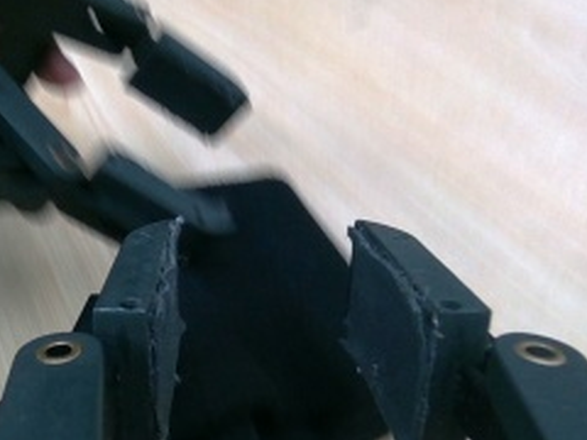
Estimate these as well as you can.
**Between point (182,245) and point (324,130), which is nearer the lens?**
point (182,245)

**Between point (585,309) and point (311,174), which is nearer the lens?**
point (585,309)

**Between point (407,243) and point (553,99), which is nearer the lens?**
point (407,243)

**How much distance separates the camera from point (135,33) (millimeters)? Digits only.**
166

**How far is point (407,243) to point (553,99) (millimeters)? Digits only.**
197

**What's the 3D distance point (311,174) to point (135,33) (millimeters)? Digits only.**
96

